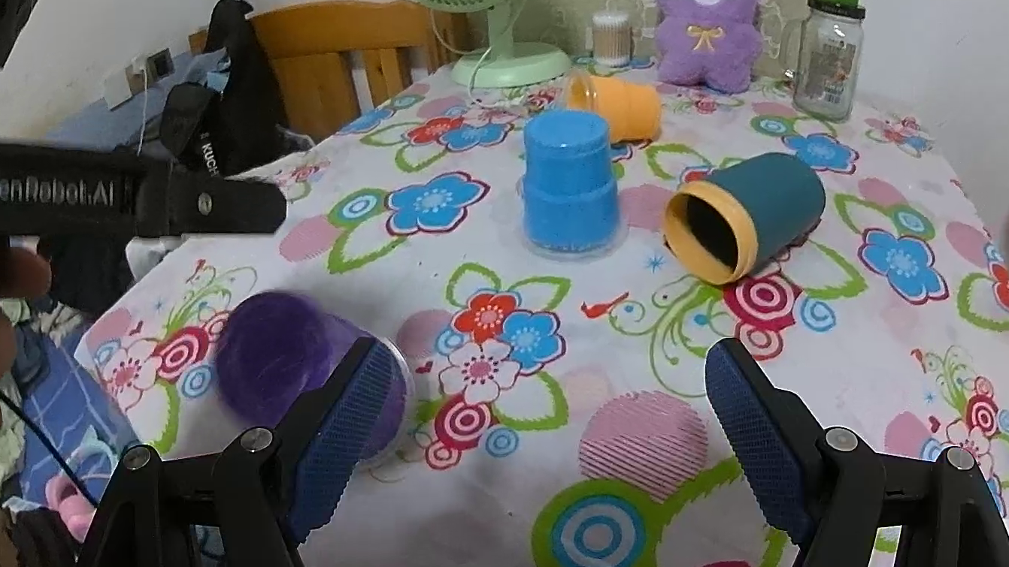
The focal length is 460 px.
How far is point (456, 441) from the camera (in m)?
0.197
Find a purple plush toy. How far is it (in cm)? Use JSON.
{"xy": [710, 6], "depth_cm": 49.7}
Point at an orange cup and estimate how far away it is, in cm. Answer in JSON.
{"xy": [618, 107], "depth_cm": 38.9}
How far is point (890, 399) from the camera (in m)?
0.182
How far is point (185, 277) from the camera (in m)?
0.302
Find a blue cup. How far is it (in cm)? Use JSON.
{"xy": [567, 187], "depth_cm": 27.5}
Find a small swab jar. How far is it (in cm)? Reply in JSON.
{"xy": [612, 37], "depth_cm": 62.0}
